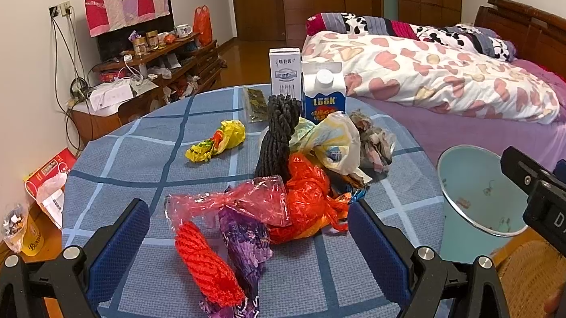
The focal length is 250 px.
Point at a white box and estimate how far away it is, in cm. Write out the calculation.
Position in the image: (284, 60)
Endpoints: (271, 76), (300, 74)
Apparent span = √((300 − 271)² + (76 − 74)²) = 29 px
Real span ≈ 5.2 cm
Depth = focal length × real span ÷ apparent span = 250 × 5.2 ÷ 29 = 44.8 cm
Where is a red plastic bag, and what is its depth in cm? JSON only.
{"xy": [202, 25], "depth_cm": 203.7}
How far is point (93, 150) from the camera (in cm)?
37.2
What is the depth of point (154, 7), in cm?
174.4
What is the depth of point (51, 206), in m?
0.829
